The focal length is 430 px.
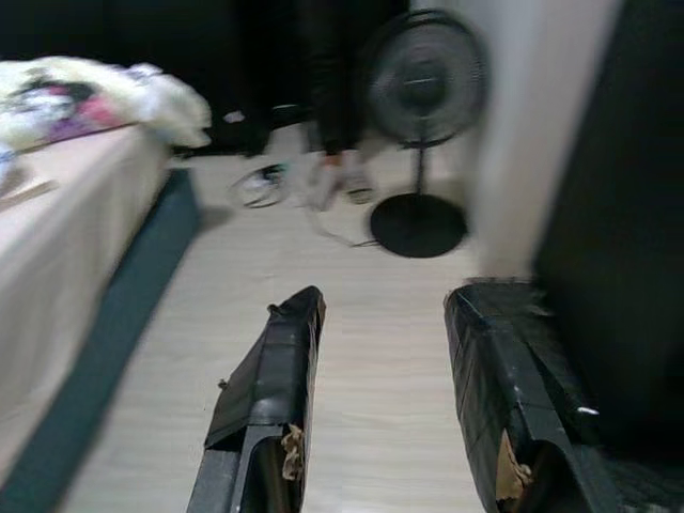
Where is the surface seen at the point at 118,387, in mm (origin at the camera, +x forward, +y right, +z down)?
(1006, -524, 317)

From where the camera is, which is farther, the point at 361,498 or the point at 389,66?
the point at 389,66

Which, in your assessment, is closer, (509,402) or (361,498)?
(509,402)

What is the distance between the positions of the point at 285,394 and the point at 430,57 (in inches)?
44.18

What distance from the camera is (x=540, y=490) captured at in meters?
0.063

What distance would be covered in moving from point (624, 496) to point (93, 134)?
1.328 metres

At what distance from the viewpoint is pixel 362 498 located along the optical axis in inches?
31.51

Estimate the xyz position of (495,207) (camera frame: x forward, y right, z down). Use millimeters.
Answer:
(1049, 369, -106)

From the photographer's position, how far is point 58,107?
96.7 centimetres

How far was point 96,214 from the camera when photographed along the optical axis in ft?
2.936

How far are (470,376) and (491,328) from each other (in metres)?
0.012

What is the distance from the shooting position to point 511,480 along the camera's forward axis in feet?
0.220

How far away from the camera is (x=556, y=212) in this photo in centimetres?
96.4

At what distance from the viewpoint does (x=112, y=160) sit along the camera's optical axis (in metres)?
0.962

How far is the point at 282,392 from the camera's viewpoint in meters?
0.067

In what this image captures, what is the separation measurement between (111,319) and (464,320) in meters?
1.052

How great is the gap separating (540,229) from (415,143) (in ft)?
1.253

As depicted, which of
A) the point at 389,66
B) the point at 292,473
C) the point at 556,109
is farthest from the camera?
the point at 389,66

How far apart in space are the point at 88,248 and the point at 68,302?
0.117 meters

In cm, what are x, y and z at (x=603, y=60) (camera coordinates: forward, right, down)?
(81.2, 49.0, -36.0)

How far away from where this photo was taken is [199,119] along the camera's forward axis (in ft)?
3.827

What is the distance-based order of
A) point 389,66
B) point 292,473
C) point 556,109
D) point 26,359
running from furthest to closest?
point 389,66
point 556,109
point 26,359
point 292,473

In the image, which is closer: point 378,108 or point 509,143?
point 509,143
